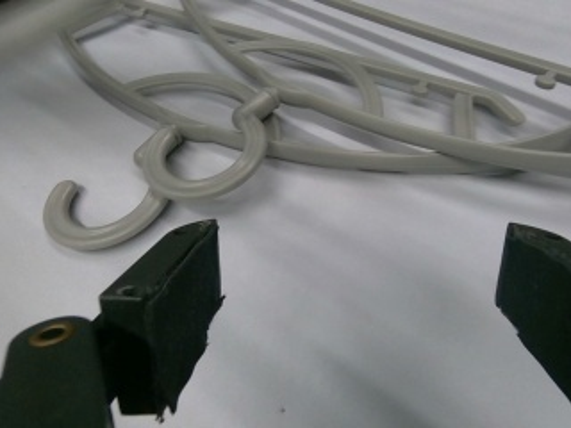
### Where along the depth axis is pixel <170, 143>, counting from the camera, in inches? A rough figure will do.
9 inches.

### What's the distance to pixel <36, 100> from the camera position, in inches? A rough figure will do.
11 inches.

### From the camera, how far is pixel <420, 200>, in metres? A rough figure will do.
0.19 metres.

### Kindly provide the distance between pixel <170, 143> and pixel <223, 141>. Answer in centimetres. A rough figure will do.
3 centimetres.

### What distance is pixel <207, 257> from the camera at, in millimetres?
92 millimetres.

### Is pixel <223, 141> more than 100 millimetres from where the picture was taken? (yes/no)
Yes.

